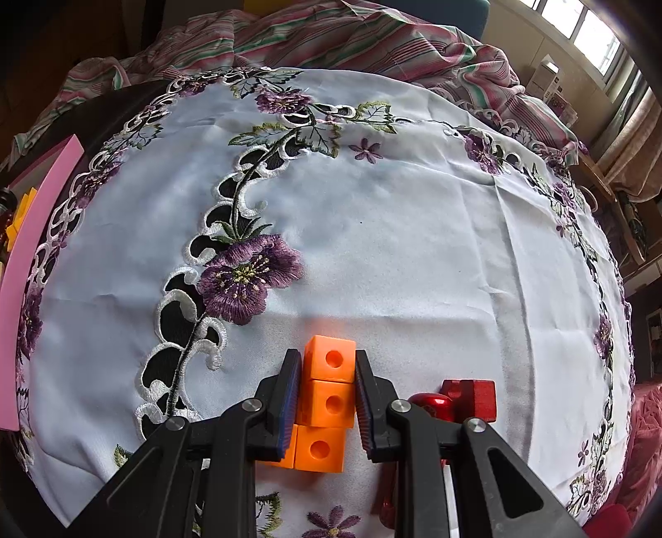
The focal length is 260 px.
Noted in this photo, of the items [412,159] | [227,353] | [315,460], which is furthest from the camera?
[412,159]

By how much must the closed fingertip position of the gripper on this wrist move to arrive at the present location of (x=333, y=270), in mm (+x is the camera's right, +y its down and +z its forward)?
(3, -47, 18)

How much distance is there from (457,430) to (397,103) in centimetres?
33.0

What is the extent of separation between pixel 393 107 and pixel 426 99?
7.0cm

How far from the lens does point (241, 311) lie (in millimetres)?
129

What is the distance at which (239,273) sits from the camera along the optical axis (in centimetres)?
13.8

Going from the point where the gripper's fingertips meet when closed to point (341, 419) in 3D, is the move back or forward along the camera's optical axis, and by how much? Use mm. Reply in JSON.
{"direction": "back", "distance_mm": 29}

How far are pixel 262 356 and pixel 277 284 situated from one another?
4.0cm

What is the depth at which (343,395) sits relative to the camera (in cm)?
10.5

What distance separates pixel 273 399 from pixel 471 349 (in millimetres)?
125

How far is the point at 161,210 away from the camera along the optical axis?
0.479ft

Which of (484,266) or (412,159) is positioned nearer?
(484,266)

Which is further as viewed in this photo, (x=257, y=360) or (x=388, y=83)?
(x=388, y=83)

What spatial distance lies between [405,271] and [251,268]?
94mm

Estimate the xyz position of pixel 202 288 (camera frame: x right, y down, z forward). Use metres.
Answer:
(-0.068, 0.000, 0.130)

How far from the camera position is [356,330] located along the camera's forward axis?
13.5cm

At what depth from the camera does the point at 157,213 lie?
145 millimetres

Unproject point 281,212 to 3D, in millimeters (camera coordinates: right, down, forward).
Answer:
(-29, -50, 159)

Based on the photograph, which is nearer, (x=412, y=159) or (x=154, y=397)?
(x=154, y=397)

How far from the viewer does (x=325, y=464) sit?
0.091 meters

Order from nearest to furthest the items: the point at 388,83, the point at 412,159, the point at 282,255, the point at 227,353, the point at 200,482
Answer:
the point at 200,482
the point at 227,353
the point at 282,255
the point at 412,159
the point at 388,83

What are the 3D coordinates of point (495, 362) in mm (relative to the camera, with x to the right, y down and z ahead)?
(114, 49, 137)

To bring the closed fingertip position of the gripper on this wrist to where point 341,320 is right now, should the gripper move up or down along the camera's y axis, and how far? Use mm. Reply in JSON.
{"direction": "up", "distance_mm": 20}

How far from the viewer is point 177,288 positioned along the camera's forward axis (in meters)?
0.127

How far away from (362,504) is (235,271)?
146 mm

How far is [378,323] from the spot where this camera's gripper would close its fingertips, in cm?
3.4

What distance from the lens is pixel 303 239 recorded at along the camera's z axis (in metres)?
0.153
